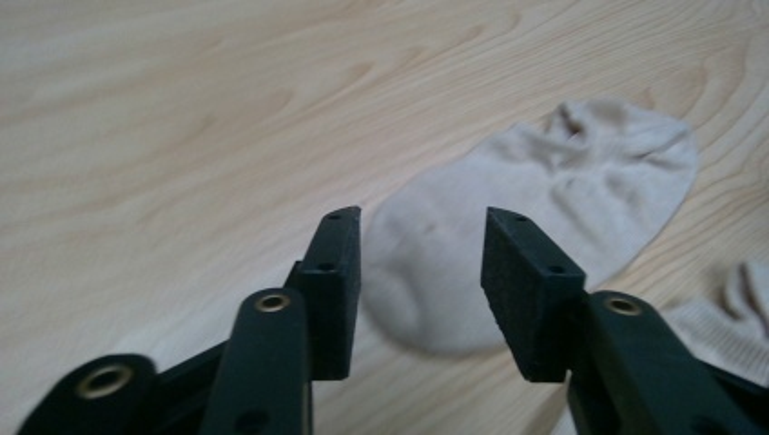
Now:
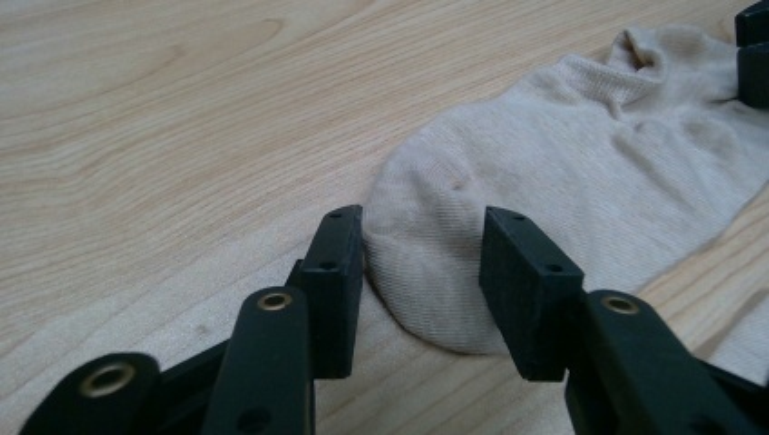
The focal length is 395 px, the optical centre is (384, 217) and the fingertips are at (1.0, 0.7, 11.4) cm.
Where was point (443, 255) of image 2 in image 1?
[418, 288]
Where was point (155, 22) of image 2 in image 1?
[188, 96]
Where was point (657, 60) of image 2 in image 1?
[586, 128]
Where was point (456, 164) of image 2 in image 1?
[428, 213]
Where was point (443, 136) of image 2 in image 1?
[418, 192]
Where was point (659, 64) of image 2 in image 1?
[587, 131]
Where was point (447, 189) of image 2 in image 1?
[421, 234]
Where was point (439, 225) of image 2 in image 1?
[412, 264]
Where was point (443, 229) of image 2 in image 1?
[415, 267]
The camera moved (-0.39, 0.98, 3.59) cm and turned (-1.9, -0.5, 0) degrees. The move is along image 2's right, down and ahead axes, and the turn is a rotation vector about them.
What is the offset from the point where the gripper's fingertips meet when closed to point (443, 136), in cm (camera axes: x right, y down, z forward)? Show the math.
Match in image 1: (418, 192)
Lens distortion: small
Corrected for the turn = (418, 192) rotated by (1.9, 0.5, 0) degrees = (422, 179)
Shift in y = 179 - 136 = 43 px
Pixels from centre = 179 - 217 = -38 px
Depth = (focal length × move down - pixels from centre × move ahead) / shift = (395 × 0.98 - (-38) × 3.59) / 43 = (387.1 - (-136.42)) / 43 = 523.52 / 43 = 12.2 cm
Right of the camera = (x - centre x) × depth / focal length = (443 - 384) × 12.2 / 395 = 1.8 cm
Down from the camera = (y - centre y) × depth / focal length = (136 - 217) × 12.2 / 395 = -2.5 cm
Offset = (right, down, depth) - fingertips = (1.8, -2.5, 12.2) - (1.0, 0.7, 11.4) = (0.8, -3.2, 0.8) cm
If I closed now, would that point be between the fingertips? no
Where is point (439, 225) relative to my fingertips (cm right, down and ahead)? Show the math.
Match in image 1: (412, 264)
Lens distortion: small
Corrected for the turn = (412, 264) rotated by (1.9, 0.5, 0) degrees = (415, 251)
Shift in y = 251 - 225 = 26 px
Pixels from centre = 251 - 217 = 34 px
Depth = (focal length × move down - pixels from centre × move ahead) / shift = (395 × 0.98 - 34 × 3.59) / 26 = (387.1 - 122.06) / 26 = 265.04 / 26 = 10.2 cm
Right of the camera = (x - centre x) × depth / focal length = (439 - 384) × 10.2 / 395 = 1.4 cm
Down from the camera = (y - centre y) × depth / focal length = (225 - 217) × 10.2 / 395 = 0.2 cm
Offset = (right, down, depth) - fingertips = (1.4, 0.2, 10.2) - (1.0, 0.7, 11.4) = (0.4, -0.5, -1.2) cm
If I closed now, would that point be between the fingertips? yes
